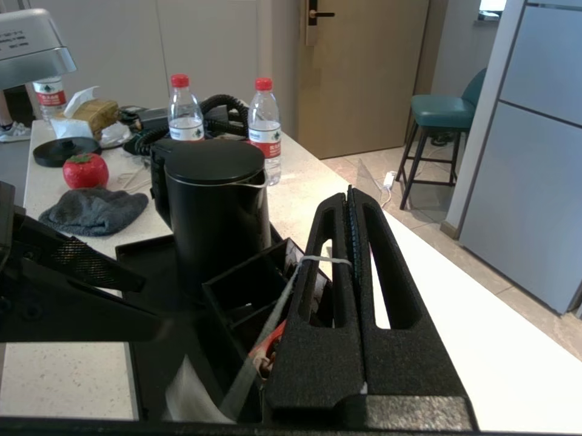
- From where this photo was taken, how far away is the surface at [562, 198] in m?
- Roughly 1.33 metres
- How far away from the viewer does the surface at [262, 61] sit in m?
- Roughly 2.40 metres
- Give the depth of the surface at [445, 184] relative to the camera. Answer in m.
- Roughly 2.23 metres
- Can you tell how much farther the camera is from the surface at [400, 146] than from the surface at [575, 231] in m?
- Roughly 1.80 metres
- Would the surface at [315, 147] be farther from the viewpoint than the surface at [568, 60]?
- Yes
- how far is the surface at [445, 184] from the surface at [575, 231] in real life
Answer in m.
- Roughly 0.96 metres
